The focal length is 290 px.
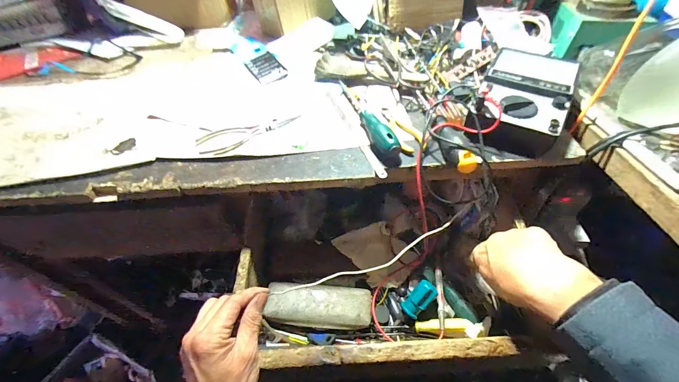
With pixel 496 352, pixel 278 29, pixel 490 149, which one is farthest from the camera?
pixel 278 29

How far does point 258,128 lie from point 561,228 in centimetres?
50.1

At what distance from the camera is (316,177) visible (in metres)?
0.369

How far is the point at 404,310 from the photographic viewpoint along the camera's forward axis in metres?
0.410

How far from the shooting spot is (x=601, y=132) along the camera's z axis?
1.291 feet

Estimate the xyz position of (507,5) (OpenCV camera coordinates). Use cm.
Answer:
(30.7, -34.0, 53.6)

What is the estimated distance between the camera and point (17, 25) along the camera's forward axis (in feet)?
2.321

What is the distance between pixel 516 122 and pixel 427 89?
162 mm

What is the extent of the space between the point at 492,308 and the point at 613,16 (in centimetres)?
46.2

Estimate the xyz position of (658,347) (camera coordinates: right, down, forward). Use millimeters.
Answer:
(241, 118, 221)

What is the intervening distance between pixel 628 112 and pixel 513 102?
153 millimetres

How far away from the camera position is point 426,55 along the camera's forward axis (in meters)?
0.528

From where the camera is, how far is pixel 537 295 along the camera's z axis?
0.896 feet

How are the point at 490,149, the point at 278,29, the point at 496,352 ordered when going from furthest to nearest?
1. the point at 278,29
2. the point at 490,149
3. the point at 496,352

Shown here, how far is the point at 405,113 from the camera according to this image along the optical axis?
43.9 cm

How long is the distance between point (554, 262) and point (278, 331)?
34.3 cm

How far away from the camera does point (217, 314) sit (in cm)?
30.2

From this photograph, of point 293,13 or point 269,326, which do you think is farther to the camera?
point 293,13

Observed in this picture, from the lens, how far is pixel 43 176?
42.4cm

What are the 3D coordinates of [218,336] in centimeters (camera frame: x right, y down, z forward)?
(-11.8, 14.1, 28.5)

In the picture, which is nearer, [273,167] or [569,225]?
[273,167]

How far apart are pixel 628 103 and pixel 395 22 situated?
15.45 inches

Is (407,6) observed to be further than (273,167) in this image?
Yes
